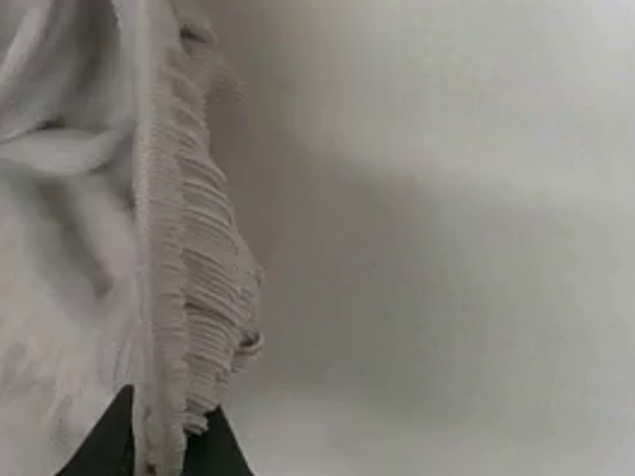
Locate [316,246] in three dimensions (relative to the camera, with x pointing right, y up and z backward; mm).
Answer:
(-1, -2, -221)

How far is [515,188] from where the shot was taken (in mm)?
209

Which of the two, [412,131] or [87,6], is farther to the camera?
[412,131]

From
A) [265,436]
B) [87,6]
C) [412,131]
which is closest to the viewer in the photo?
[87,6]

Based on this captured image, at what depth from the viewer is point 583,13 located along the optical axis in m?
0.19

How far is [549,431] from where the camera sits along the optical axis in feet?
0.75

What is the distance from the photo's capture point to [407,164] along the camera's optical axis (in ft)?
0.69

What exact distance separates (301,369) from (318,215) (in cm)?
4.1

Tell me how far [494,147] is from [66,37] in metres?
0.09

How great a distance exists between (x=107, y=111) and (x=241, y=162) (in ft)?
0.11

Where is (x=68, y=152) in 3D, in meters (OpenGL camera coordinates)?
(-0.052, 0.018, -0.194)

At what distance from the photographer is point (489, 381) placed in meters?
0.23

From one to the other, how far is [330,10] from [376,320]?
0.07 m

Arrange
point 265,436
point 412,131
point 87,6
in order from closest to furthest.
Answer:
point 87,6 → point 412,131 → point 265,436

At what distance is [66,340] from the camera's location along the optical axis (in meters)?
0.20

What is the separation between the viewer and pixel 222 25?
0.20 meters

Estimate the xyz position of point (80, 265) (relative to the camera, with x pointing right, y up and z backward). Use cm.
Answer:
(-5.1, -0.6, -19.7)

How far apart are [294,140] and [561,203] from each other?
5.9 cm

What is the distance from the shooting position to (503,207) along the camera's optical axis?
211 millimetres

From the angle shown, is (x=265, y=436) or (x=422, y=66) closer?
(x=422, y=66)

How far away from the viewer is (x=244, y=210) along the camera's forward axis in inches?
8.61

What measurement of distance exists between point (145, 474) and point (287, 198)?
0.12m
